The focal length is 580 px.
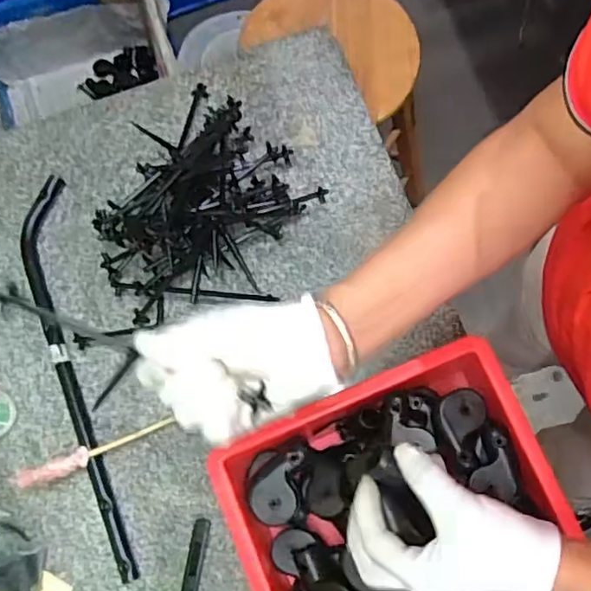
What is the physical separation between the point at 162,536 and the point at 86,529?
74 mm

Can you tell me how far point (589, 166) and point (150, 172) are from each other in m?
0.43

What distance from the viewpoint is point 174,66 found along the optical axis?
4.537ft

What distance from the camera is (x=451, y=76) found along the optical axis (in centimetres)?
142.3

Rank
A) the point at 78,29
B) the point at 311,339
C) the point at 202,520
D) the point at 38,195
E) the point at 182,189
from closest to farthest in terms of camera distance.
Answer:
the point at 311,339, the point at 202,520, the point at 182,189, the point at 38,195, the point at 78,29

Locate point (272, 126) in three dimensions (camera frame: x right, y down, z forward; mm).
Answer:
(-23, -187, 674)

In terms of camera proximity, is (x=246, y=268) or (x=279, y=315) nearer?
(x=279, y=315)

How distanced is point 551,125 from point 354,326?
0.18m

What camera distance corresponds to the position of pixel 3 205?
687mm

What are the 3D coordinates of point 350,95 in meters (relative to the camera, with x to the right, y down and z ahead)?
(0.064, -0.225, 0.674)

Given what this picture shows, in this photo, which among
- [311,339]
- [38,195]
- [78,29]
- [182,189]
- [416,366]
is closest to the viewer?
[311,339]

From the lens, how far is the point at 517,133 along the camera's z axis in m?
0.37

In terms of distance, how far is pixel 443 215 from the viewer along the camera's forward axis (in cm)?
37.5

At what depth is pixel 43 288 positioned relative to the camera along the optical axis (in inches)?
25.70

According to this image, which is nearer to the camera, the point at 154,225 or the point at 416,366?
the point at 416,366

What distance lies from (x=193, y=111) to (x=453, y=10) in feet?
3.23

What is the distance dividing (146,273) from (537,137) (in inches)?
16.47

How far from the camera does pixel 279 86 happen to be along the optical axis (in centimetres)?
69.2

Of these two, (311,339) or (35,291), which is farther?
(35,291)

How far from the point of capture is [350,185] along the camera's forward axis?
0.64 m

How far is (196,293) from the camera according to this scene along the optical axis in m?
0.61

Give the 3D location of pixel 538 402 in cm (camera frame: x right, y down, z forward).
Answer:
(53.2, 23.4, 121.1)

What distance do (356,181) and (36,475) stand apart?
430mm
